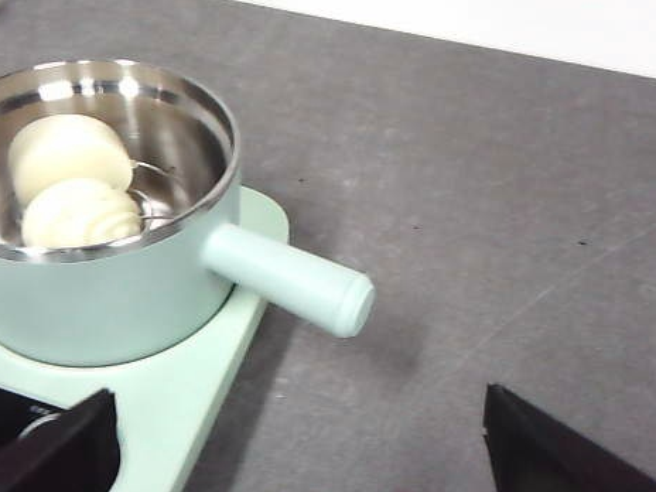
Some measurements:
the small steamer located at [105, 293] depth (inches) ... 11.3
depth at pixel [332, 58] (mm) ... 680
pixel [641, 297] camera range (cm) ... 47.0
